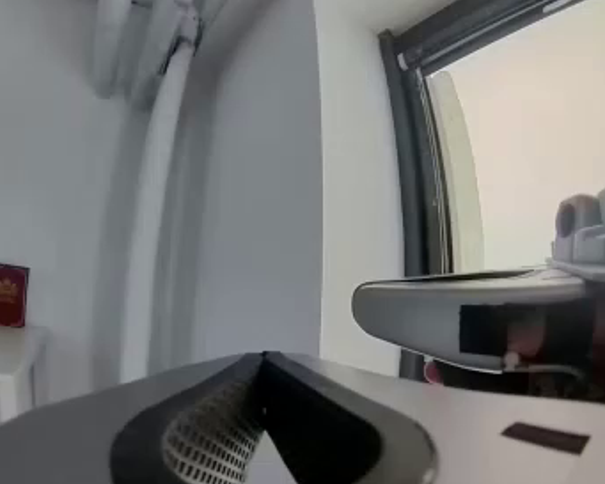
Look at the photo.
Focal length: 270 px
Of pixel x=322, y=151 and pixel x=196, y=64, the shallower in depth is pixel x=322, y=151.
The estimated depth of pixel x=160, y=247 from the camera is 122.9 centimeters.
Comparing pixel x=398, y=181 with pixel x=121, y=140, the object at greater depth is pixel x=121, y=140.
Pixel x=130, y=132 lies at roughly 116.7 centimeters from the camera.
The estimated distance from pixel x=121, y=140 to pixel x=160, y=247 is 61.3 centimeters.
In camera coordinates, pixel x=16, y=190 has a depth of 79.5 centimeters.
